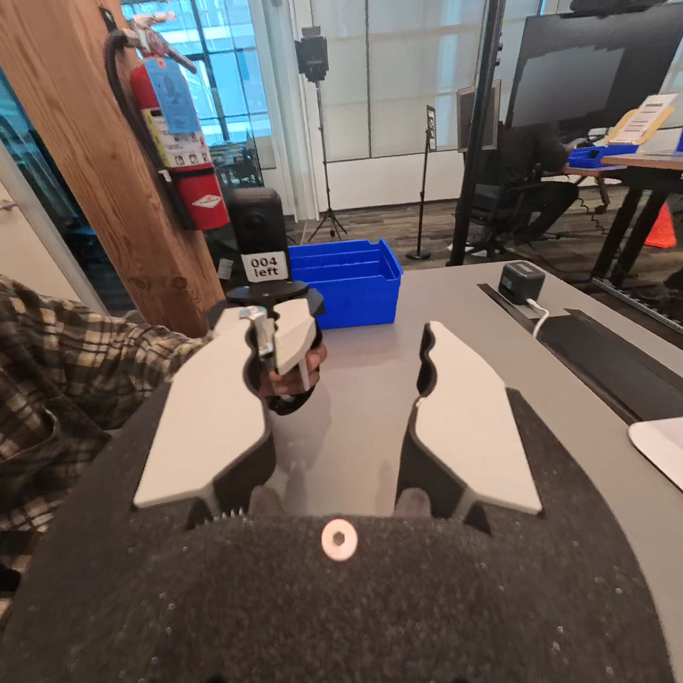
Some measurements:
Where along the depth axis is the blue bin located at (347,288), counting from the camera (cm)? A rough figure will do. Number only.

49

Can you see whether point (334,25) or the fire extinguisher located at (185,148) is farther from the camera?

point (334,25)

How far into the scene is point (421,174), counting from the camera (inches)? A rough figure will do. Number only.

183

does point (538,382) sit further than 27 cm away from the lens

Yes.

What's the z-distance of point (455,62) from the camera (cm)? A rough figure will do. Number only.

399

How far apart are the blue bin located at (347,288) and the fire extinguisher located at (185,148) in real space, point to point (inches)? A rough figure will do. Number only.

19

